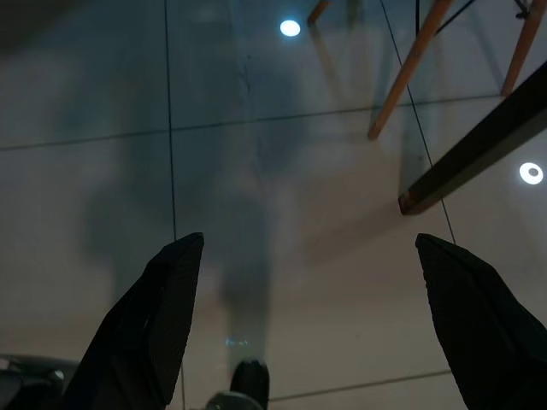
Depth to the spot at pixel (x=130, y=65), please.
Roughly 0.871 meters.

Give me the depth of the spot at pixel (x=368, y=106).
Roughly 0.823 meters.

Along the viewing direction, how far away is the spot at pixel (x=285, y=320)?
Roughly 0.664 meters.

Can you estimate how far the spot at pixel (x=130, y=65) is from the spot at pixel (x=204, y=336)?
Roughly 0.676 meters.

ok so the spot at pixel (x=255, y=164) and the spot at pixel (x=184, y=385), which one is further away from the camera in this shot
The spot at pixel (x=255, y=164).

Is the spot at pixel (x=412, y=186) in excess of 2 meters from the lens? Return a boolean.
False

I need the actual distance from the spot at pixel (x=184, y=385) to the spot at pixel (x=368, y=106), not the on-screen one.
Roughly 0.710 meters.

How distant is the spot at pixel (x=255, y=164) from the spot at pixel (x=412, y=186)?
Roughly 0.333 meters.

